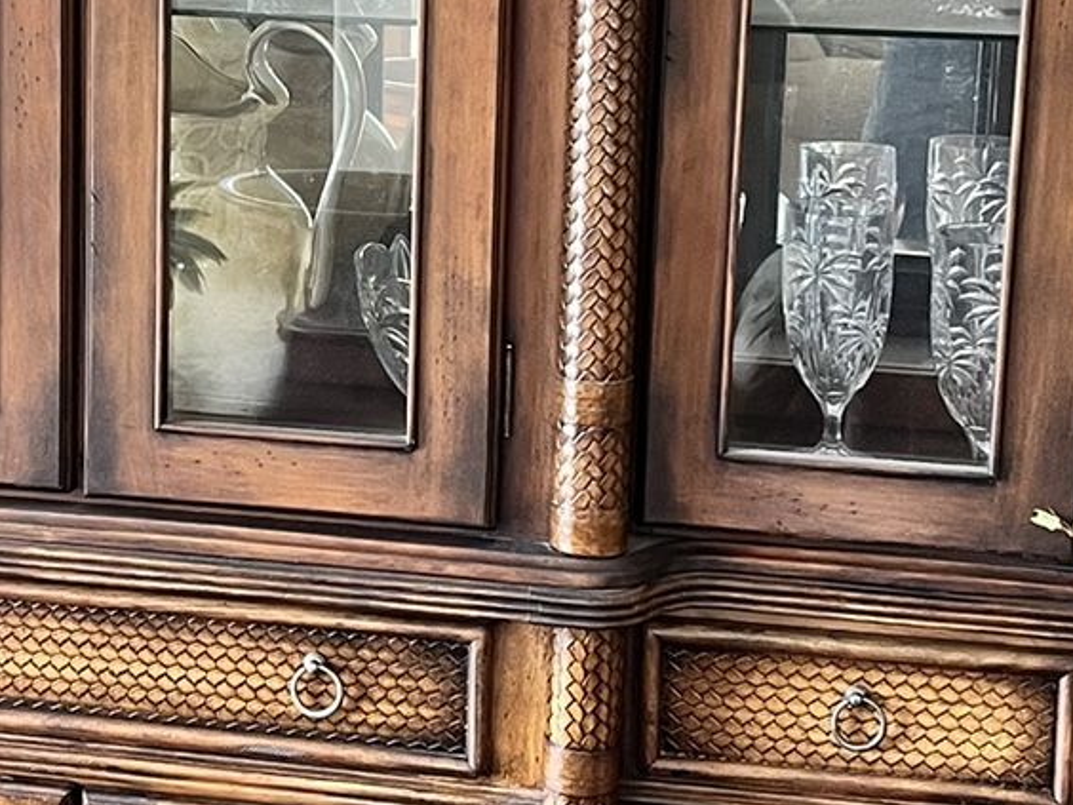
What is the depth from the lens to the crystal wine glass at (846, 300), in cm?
182.2
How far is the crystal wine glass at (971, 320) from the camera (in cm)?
180.4
